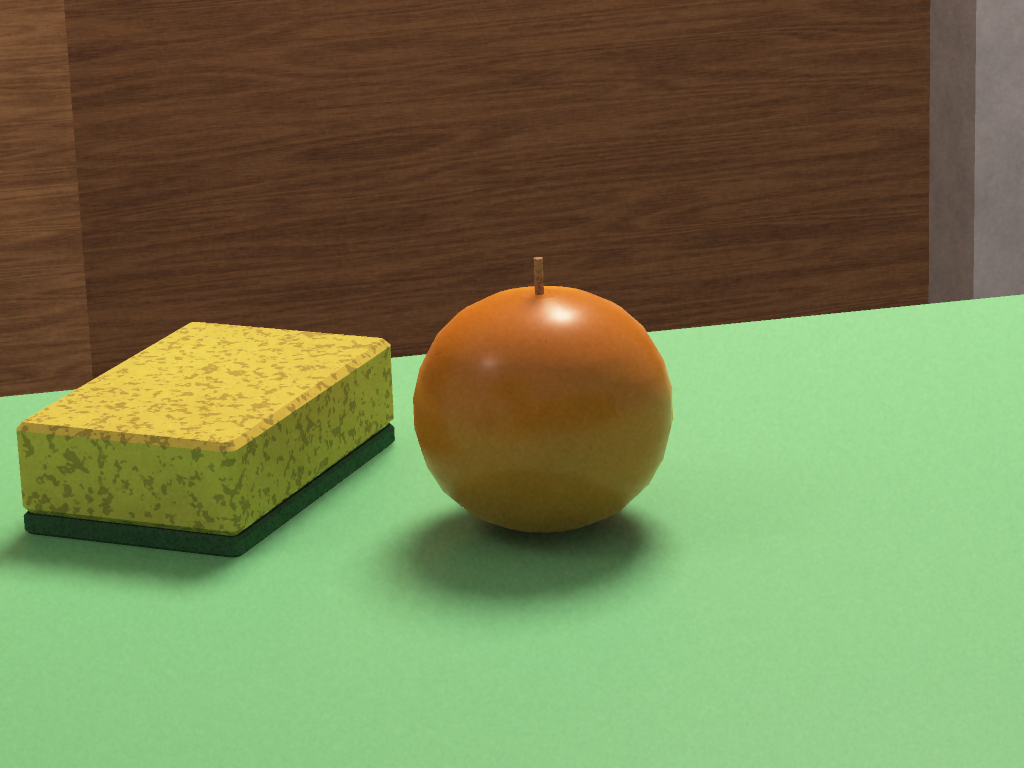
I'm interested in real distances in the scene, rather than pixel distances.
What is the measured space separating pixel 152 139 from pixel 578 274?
46.2 cm

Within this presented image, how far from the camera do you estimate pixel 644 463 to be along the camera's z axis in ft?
2.87

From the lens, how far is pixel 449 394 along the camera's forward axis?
2.844 feet

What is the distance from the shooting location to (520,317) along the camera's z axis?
34.20 inches

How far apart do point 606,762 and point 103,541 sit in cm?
20.9

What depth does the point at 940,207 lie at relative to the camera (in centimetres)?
330.1

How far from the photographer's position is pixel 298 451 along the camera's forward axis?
91.0 centimetres

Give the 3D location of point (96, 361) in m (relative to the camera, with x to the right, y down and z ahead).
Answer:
(-0.404, -0.022, 3.112)

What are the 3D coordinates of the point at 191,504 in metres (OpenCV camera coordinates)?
(-0.088, 0.033, 0.881)

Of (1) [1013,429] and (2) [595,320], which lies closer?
(2) [595,320]

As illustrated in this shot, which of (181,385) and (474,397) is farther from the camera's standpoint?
(181,385)

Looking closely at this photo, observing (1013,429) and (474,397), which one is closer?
(474,397)

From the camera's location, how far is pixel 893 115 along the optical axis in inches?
129.65

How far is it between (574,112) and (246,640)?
7.845 ft

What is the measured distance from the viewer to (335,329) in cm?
317.7

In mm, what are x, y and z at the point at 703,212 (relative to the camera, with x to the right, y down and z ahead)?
(195, -174, 3260)

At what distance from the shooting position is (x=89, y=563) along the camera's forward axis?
0.88 m

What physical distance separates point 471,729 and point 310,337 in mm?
229

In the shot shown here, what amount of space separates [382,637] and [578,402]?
0.282 feet

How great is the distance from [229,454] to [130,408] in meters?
0.05

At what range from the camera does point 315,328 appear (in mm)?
3170
